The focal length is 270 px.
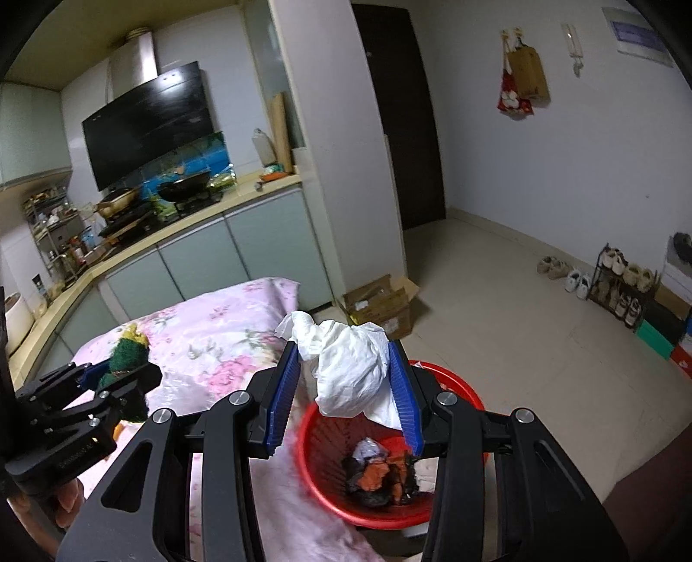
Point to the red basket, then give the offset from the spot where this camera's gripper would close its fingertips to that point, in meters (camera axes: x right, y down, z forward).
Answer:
(312, 476), offset (-0.033, 0.156, 0.086)

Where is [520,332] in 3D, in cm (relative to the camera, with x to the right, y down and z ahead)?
(83.8, 23.2, 104.9)

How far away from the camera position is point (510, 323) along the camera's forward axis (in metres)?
1.109

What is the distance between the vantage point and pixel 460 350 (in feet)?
3.537

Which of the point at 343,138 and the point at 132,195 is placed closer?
the point at 343,138

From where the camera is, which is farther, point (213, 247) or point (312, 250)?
point (312, 250)

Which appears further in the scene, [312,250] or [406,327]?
[312,250]

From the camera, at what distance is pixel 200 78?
3.345 feet

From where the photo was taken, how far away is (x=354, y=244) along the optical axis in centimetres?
109.9

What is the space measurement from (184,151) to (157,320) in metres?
1.329

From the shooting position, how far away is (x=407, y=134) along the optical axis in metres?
1.845

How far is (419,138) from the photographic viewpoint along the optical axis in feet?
6.194

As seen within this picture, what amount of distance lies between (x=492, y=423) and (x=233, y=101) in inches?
71.67

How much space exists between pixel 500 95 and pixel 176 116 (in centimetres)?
197.1

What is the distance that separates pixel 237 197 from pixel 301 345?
115.9 cm

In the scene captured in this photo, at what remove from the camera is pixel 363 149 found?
3.039 feet

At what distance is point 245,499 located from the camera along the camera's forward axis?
43 mm

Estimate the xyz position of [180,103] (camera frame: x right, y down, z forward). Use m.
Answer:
(-0.937, -1.033, 1.047)
